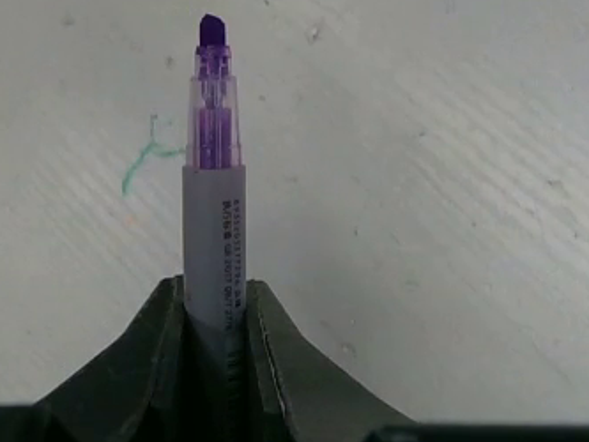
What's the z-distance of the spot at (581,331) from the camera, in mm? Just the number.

195

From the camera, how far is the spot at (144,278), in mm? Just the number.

209

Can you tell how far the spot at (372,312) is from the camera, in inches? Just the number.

7.9

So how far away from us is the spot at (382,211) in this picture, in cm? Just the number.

20.1

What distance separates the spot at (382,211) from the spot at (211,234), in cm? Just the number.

9.2

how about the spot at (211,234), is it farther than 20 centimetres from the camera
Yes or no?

No

